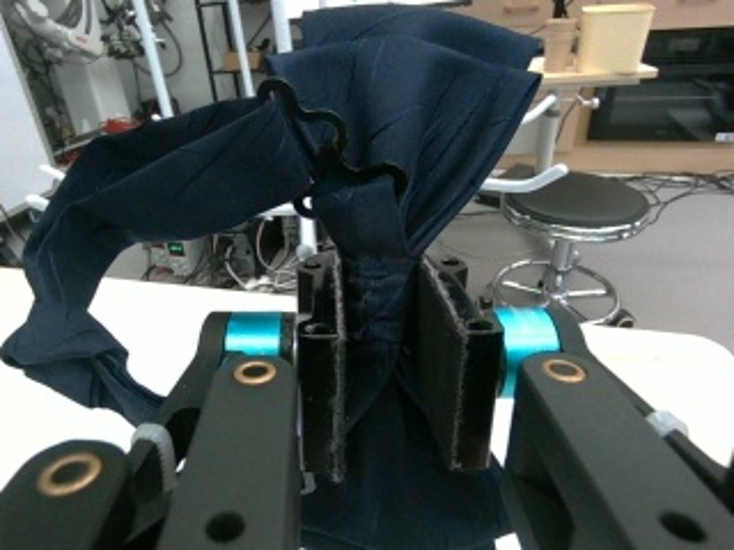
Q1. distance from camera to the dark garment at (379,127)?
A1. Approx. 4 in

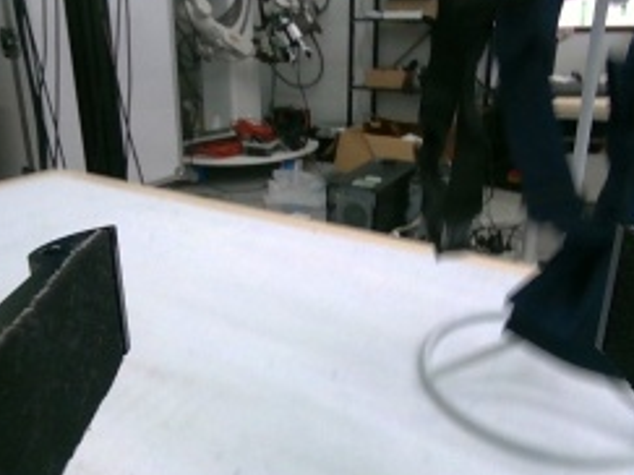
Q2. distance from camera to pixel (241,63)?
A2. Approx. 124 in

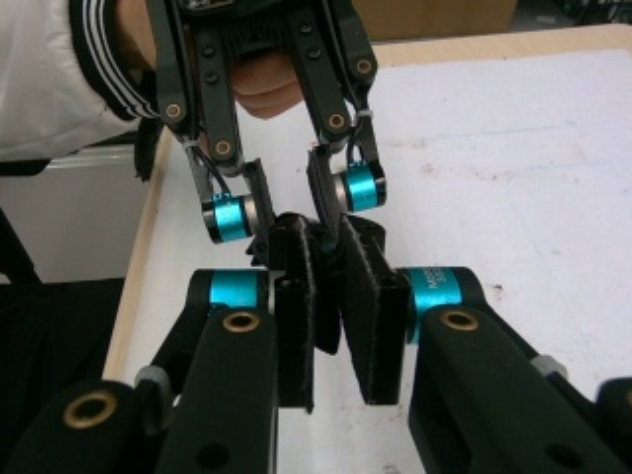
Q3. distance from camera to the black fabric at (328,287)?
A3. Approx. 4 in

